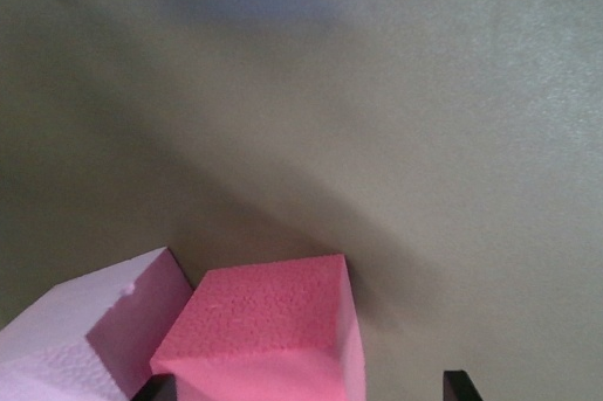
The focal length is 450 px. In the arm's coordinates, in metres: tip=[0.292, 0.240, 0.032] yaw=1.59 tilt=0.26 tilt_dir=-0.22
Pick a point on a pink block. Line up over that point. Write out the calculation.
Pink block: pixel (261, 351)
Where the gripper would land: (311, 378)
Gap right in the picture ≈ -0.013 m
Gap up in the picture ≈ 0.023 m
Picture right, in the arm's axes = (cos(yaw), sin(yaw)) = (cos(1.59), sin(1.59)) = (-0.019, 1.000)
Picture up, in the arm's axes = (-sin(yaw), cos(yaw)) = (-1.000, -0.019)
Move = gap right * picture right + gap up * picture up = -0.013 * (-0.019, 1.000) + 0.023 * (-1.000, -0.019) = (-0.023, -0.013) m
Target = tip + move = (0.292, 0.240) + (-0.023, -0.013) = (0.269, 0.227) m
Distance to move = sqrt((-0.023)^2 + (-0.013)^2) = 0.026 m
Lined up before the move (within 0.02 m)? 0.026 >= 0.02, so no
